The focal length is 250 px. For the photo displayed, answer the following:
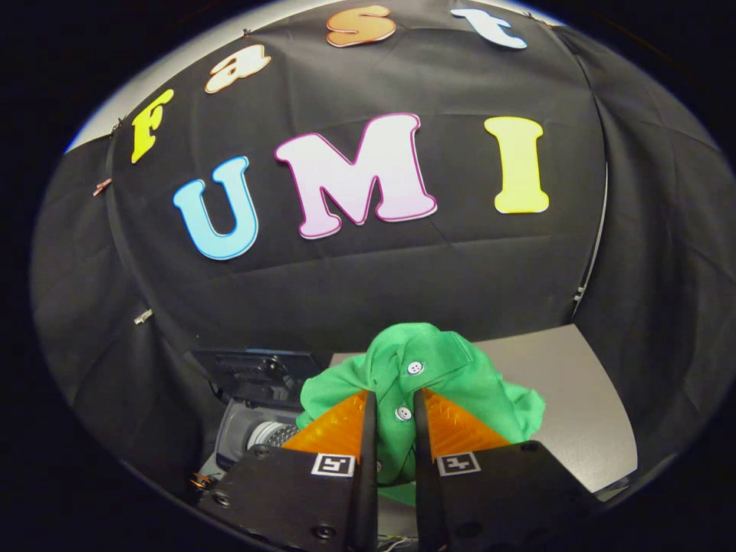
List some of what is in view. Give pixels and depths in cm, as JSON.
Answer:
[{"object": "washer", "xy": [254, 430], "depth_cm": 53.6}, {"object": "counter", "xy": [576, 399], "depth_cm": 20.1}, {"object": "shirt", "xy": [438, 376], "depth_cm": 13.5}, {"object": "wall", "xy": [361, 290], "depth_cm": 75.4}]

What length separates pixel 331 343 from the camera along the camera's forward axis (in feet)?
2.874

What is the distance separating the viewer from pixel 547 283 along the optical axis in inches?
26.83

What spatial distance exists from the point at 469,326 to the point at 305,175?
74.8 cm

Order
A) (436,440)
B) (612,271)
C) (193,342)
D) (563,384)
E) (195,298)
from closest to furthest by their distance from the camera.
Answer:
(436,440), (563,384), (612,271), (195,298), (193,342)

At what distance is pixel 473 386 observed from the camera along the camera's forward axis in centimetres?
12.7

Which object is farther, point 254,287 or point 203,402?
point 203,402

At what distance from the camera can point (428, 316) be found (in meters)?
0.783

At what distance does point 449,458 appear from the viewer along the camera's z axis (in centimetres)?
5.8

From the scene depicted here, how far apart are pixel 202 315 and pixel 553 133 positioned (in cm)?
140.1

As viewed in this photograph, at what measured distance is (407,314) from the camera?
2.576 feet

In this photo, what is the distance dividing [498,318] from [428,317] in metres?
0.256

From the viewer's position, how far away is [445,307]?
0.762 meters

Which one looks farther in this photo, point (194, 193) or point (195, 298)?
point (195, 298)

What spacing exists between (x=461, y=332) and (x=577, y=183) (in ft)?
2.270

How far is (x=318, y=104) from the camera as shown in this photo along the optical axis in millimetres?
488

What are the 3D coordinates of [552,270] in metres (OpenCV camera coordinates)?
(0.591, -0.029, 0.655)

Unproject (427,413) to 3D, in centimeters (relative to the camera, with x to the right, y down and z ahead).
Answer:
(2.6, 7.5, 9.9)
